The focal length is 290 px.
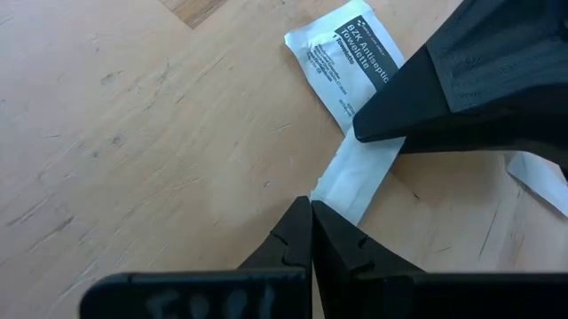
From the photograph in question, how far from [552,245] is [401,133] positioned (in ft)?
0.438

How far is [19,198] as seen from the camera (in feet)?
0.262

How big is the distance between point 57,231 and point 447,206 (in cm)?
15.2

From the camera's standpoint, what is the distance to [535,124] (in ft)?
0.317

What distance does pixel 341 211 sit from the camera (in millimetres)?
114

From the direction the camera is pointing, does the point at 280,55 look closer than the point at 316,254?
No

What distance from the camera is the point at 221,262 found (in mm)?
96

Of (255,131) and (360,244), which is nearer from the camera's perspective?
(360,244)

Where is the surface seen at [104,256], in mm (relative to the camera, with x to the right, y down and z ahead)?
(-54, 28, 84)

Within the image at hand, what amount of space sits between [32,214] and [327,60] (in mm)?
115

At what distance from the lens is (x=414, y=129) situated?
98mm

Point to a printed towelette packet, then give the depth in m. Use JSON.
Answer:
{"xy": [342, 53], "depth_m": 0.127}

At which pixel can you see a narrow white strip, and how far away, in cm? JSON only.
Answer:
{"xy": [360, 168], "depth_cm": 12.0}

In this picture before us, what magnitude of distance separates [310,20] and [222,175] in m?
0.078

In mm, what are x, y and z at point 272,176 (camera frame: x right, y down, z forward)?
(-5, 6, 107)

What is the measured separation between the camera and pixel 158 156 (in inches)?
3.72

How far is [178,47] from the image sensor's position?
0.103 metres

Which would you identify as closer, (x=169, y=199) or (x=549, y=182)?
(x=169, y=199)

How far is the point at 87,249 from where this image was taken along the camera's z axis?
83 millimetres
